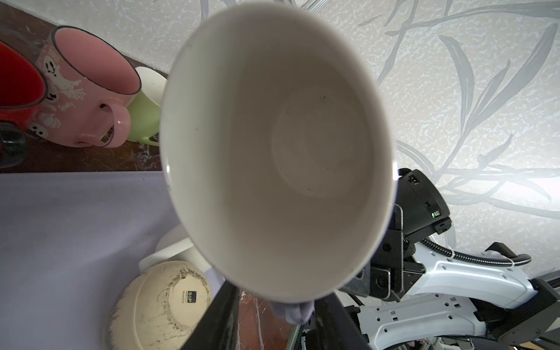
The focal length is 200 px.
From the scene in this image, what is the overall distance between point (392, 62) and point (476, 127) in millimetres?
298

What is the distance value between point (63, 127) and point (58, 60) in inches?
3.09

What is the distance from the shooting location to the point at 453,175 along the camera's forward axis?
0.591 m

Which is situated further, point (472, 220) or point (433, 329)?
point (472, 220)

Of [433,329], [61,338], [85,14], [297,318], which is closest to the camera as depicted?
[297,318]

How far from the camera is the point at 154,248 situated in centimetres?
29.4

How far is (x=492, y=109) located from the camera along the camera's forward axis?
0.549 meters

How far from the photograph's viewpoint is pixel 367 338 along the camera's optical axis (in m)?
0.366

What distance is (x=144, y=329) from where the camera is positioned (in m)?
0.179

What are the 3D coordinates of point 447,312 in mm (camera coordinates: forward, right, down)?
(337, 290, 222)

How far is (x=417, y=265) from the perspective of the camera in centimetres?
25.7

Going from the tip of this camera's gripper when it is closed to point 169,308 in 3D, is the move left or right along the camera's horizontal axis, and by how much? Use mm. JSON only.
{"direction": "left", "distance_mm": 106}

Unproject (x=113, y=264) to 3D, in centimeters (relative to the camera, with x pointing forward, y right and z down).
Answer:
(24.5, -20.7, 10.5)

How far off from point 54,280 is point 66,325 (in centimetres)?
4.4

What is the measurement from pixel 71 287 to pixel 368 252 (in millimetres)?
302

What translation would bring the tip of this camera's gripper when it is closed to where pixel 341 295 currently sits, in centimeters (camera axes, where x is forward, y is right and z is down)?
(39.3, 15.5, 22.9)

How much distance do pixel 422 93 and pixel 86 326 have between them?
2.758 ft

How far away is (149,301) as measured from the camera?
0.618ft

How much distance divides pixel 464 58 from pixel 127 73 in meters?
0.815

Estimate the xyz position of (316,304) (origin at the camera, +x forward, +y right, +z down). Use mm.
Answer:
(80, 15, 50)

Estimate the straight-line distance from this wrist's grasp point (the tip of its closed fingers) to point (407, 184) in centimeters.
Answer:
19.1

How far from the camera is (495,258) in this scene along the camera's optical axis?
0.295 m

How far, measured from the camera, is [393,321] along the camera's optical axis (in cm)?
36.3

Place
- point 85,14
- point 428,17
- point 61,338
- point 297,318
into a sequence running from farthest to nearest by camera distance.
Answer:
point 428,17 > point 85,14 > point 61,338 > point 297,318

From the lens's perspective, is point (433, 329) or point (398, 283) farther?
point (433, 329)

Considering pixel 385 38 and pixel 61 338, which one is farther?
pixel 385 38

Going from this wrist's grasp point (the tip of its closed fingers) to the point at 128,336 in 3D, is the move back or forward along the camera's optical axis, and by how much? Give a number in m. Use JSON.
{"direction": "forward", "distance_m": 0.083}
